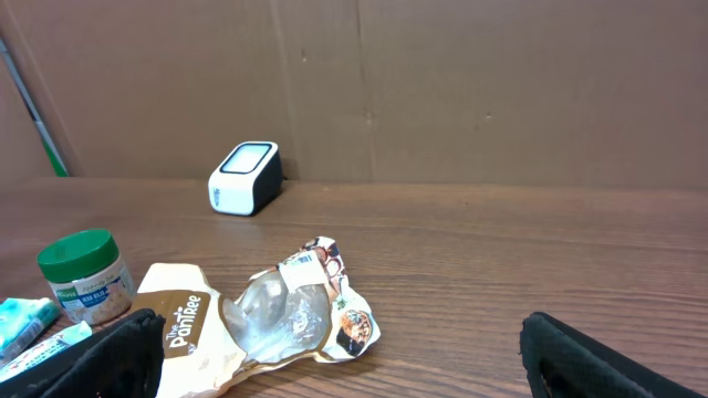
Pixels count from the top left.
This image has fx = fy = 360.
If the wrist camera were rolled a full turn about its viewing axis before the shot, which side of the snack packet at pixel [299, 316] would the jar appear on, right or left? Answer: Left.
If a tool must reach the jar from the side facing the snack packet at pixel [299, 316], is that left or right, from the camera's view? Answer: Right.
